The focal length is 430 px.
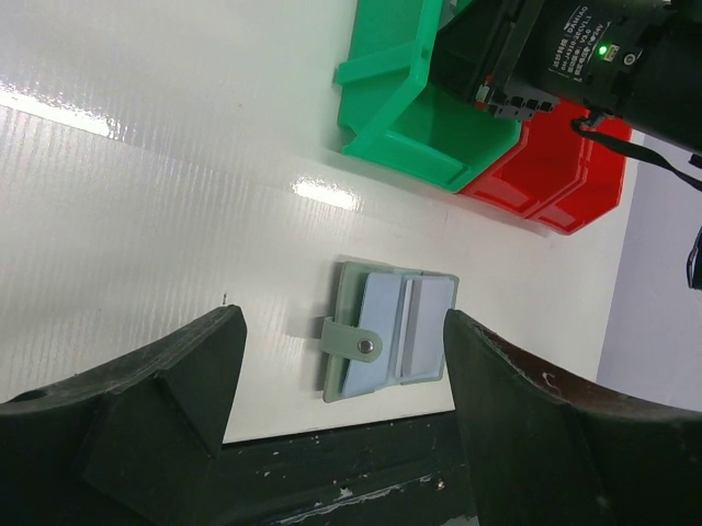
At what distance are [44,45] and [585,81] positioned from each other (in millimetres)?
257

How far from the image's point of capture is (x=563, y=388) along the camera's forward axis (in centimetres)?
7.8

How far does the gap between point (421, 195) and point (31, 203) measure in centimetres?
27.0

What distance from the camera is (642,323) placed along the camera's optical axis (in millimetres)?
739

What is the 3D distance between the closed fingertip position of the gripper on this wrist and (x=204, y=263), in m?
0.13

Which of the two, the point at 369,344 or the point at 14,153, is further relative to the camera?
the point at 369,344

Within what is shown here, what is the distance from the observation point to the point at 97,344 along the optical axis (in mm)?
218

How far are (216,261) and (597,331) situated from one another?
2.209 feet

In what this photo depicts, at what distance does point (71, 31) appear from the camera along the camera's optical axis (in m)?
0.19

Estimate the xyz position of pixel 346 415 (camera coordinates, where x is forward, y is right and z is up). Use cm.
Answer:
(34.6, -0.8, -12.0)

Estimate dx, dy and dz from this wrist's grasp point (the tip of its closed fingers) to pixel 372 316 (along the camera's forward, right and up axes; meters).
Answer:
(0.171, 0.017, -0.020)

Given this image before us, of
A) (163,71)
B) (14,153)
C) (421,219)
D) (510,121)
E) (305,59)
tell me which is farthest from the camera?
(421,219)

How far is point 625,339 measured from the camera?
754 mm

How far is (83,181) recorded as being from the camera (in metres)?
0.20

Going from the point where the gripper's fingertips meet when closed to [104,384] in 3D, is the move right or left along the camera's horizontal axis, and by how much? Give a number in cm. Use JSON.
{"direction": "left", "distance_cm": 4.2}

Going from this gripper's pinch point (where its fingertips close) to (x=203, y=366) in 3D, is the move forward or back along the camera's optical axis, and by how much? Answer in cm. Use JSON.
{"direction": "back", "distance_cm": 3.9}

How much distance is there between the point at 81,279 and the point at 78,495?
0.564 feet

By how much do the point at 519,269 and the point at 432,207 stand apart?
0.18m

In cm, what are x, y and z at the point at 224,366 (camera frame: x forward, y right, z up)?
(12.7, -3.9, -3.0)

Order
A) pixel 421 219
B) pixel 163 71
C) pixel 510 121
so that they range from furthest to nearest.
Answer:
pixel 421 219, pixel 510 121, pixel 163 71

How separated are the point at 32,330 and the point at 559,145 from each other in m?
0.43

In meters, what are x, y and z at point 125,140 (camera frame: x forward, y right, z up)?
(0.213, -0.115, 0.063)

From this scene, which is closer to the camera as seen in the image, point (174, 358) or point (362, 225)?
point (174, 358)

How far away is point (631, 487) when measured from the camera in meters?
0.05

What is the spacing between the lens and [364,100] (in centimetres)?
27.0

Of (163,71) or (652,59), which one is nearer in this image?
(652,59)

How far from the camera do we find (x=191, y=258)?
24.3 cm
